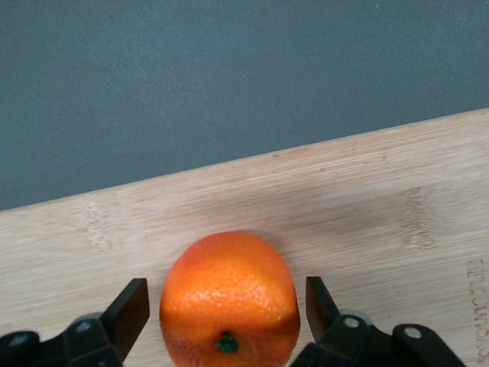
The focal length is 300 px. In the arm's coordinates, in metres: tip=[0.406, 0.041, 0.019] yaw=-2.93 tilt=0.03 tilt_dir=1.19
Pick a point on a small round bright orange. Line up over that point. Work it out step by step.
Small round bright orange: at (228, 299)
Where the gripper would land: (228, 298)
Offset right in the picture ≈ 0.004 m
Offset up in the picture ≈ 0.021 m
Picture right, in the arm's axes = (cos(yaw), sin(yaw)) = (cos(-2.93), sin(-2.93)) = (-0.978, -0.210)
Picture up, in the arm's axes = (-sin(yaw), cos(yaw)) = (0.210, -0.978)
Move = offset right × picture right + offset up × picture up = 0.004 × (-0.978, -0.210) + 0.021 × (0.210, -0.978) = (0.000, -0.021) m
Goal = tip + move = (0.406, 0.041) + (0.000, -0.021) = (0.406, 0.020) m
Distance to move = √(0.000² + (-0.021)²) = 0.021 m
Already lined up (within 0.02 m)? 0.021 ≥ 0.02, so no
